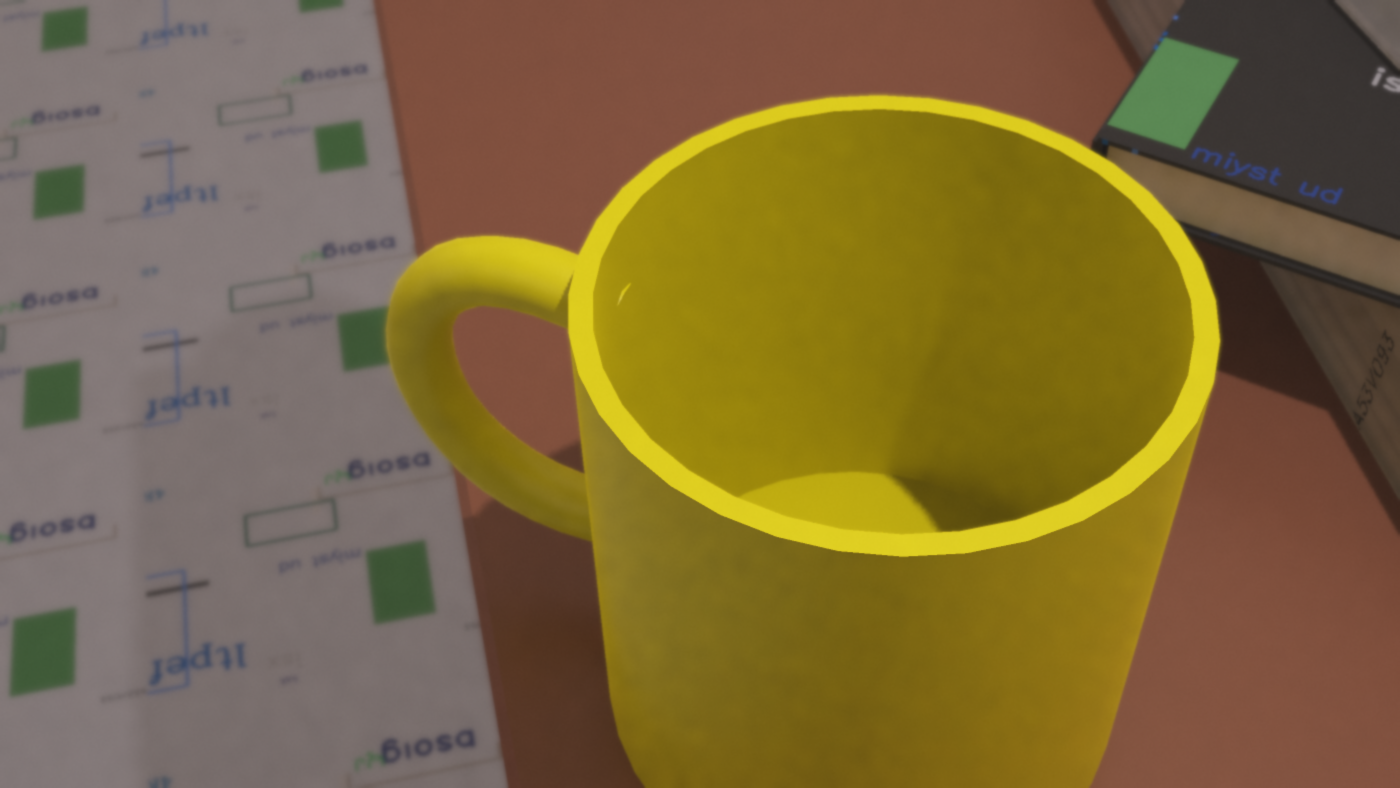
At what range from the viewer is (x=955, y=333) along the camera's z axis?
265 mm

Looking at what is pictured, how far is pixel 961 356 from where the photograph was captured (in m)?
0.268

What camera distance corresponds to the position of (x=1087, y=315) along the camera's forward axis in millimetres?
243

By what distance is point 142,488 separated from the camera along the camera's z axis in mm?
1423

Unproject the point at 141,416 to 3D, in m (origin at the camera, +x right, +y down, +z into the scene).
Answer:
(-0.480, 0.019, 1.476)

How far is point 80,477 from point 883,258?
4.258ft

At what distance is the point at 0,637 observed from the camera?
1326 millimetres

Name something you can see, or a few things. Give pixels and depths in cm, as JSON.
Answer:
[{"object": "mug", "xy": [858, 399], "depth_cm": 28.1}]

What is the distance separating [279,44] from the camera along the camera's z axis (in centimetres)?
182.9

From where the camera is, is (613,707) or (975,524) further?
(975,524)

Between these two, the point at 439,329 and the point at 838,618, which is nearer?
the point at 838,618

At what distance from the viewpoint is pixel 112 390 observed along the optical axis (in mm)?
1498

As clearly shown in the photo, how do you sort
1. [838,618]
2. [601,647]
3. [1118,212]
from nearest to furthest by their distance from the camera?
[838,618]
[1118,212]
[601,647]

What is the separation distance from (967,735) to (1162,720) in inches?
2.50

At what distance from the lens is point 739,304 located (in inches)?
10.15

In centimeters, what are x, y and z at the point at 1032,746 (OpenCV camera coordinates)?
(4.3, 4.6, 22.4)

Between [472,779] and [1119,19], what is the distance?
95.7cm

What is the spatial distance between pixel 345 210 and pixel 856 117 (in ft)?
4.801
